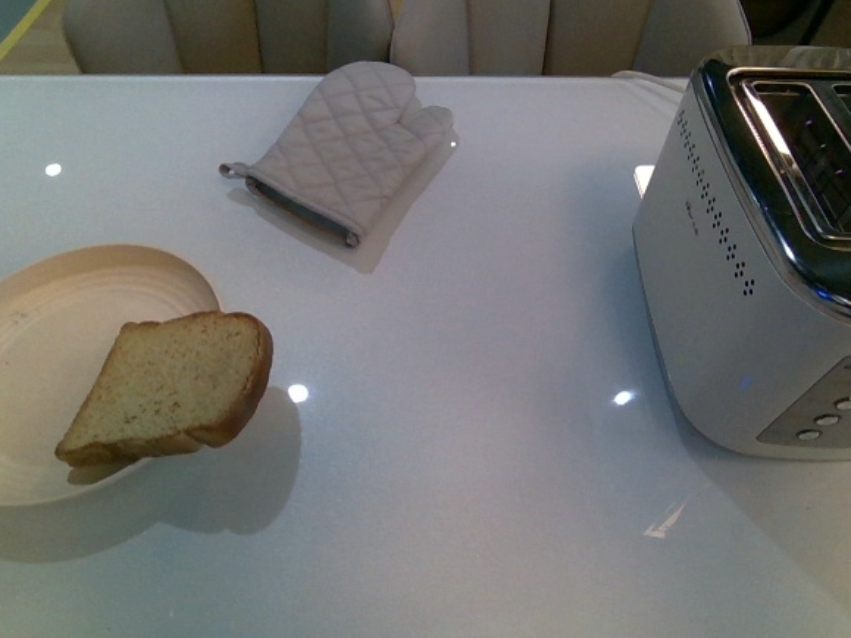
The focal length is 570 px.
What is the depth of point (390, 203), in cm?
56.4
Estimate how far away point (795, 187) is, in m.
0.329
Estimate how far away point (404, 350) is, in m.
0.487
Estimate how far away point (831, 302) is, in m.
0.288
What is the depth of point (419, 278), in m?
0.528
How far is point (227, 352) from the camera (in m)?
0.405
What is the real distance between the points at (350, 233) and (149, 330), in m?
0.188
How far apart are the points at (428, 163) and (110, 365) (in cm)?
35.6
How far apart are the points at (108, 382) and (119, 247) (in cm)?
15.6
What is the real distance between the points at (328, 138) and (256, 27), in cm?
45.5
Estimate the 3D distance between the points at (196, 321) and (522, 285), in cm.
28.0
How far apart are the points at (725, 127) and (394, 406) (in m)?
0.306
